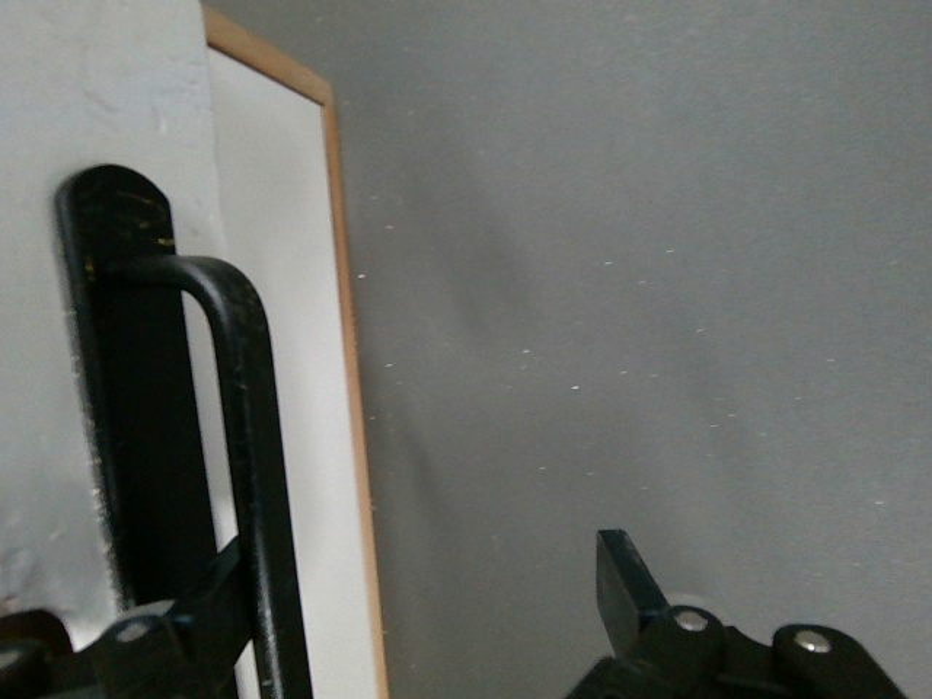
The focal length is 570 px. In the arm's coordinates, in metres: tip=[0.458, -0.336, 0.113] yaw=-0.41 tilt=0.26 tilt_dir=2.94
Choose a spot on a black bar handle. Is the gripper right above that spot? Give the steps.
Black bar handle: at (246, 437)
Going straight down, the gripper lands at: (512, 446)
Error right in the picture ≈ -0.025 m
Error up in the picture ≈ 0.051 m
Picture right, in the arm's axes = (cos(yaw), sin(yaw)) = (cos(-0.41), sin(-0.41)) = (0.917, -0.399)
Picture up, in the arm's axes = (-sin(yaw), cos(yaw)) = (0.399, 0.917)
Move = error right × picture right + error up × picture up = -0.025 × (0.917, -0.399) + 0.051 × (0.399, 0.917) = (-0.003, 0.057) m
New position = tip + move = (0.458, -0.336) + (-0.003, 0.057) = (0.455, -0.279) m
Length of the move = √((-0.003)² + 0.057²) = 0.057 m
Lined up (within 0.02 m)? 0.057 ≥ 0.02, so no
